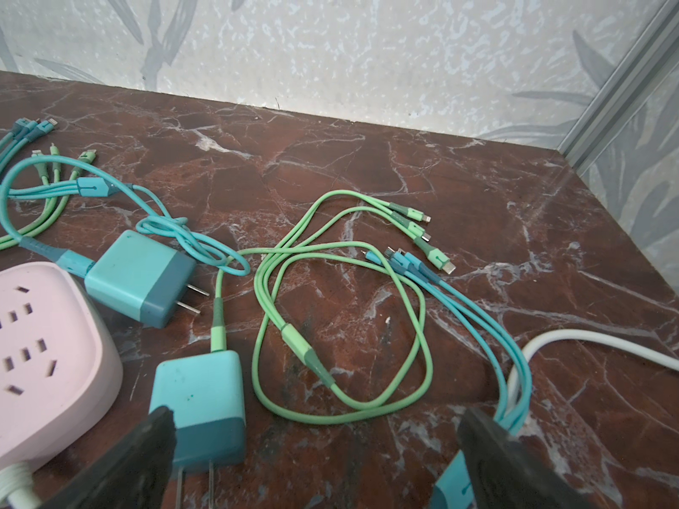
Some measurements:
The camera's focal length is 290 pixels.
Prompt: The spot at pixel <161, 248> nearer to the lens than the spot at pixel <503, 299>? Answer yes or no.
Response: Yes.

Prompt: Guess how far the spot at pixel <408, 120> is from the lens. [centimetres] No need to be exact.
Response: ~43 cm.

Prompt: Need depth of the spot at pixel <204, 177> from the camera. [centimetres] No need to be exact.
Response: ~27 cm.

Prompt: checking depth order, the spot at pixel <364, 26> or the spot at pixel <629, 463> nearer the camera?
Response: The spot at pixel <629, 463>.

